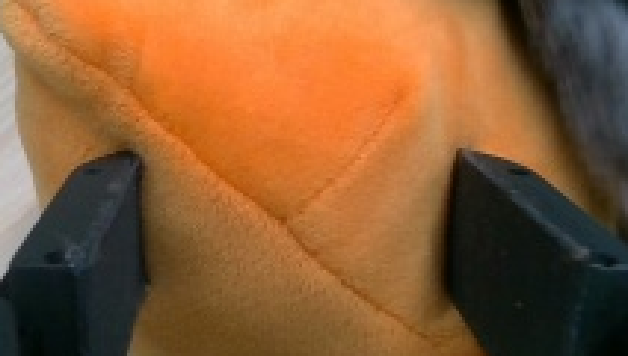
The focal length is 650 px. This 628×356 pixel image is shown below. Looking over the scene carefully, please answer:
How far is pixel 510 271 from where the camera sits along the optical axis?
8.3 cm

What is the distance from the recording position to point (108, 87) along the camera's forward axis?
81mm

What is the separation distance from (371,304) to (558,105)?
0.180 feet

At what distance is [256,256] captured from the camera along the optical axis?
8.2 centimetres

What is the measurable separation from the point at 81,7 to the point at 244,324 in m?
0.046

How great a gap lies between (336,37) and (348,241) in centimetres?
2.7

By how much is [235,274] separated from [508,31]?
0.076m

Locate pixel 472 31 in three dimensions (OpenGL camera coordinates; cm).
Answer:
(2.8, 2.7, -12.0)

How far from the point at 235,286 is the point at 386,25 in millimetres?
41

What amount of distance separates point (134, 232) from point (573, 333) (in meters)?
0.053

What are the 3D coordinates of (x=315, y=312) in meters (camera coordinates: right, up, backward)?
(0.000, -0.017, -0.084)

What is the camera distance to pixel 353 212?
83mm

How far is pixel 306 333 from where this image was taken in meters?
0.085

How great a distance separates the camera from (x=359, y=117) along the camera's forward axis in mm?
84

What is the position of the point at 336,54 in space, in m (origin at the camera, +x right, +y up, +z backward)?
(0.003, 0.016, -0.085)

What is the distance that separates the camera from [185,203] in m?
0.083

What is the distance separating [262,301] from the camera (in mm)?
84

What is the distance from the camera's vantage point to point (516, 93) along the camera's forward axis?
11.1 centimetres
